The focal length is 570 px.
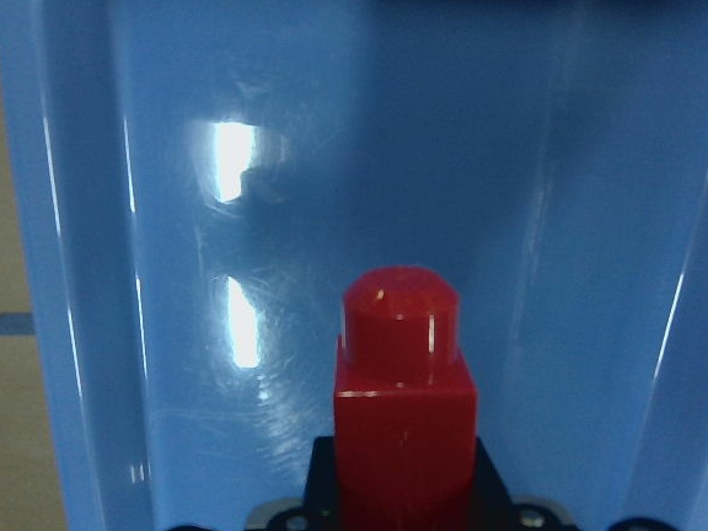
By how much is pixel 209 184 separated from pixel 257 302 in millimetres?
46

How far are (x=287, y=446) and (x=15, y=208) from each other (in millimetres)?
133

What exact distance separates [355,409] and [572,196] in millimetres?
117

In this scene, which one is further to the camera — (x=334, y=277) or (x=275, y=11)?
(x=334, y=277)

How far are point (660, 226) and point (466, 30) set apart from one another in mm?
101

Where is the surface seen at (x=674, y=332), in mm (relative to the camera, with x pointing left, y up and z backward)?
(-125, -26, -222)

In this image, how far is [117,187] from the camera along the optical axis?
185 mm

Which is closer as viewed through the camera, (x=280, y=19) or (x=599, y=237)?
(x=280, y=19)

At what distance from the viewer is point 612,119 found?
190 millimetres

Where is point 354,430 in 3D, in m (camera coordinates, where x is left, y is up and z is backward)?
(0.000, -0.039, -0.133)

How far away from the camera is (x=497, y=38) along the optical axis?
176 millimetres

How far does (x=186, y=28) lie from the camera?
0.547ft

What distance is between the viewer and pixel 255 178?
0.190 meters

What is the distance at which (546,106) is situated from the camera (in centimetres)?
18.7

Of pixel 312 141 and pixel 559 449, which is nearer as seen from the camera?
pixel 312 141

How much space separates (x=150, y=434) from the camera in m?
0.223

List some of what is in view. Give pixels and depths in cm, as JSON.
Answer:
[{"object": "red block", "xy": [400, 444], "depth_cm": 13.3}]

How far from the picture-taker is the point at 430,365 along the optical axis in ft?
0.444
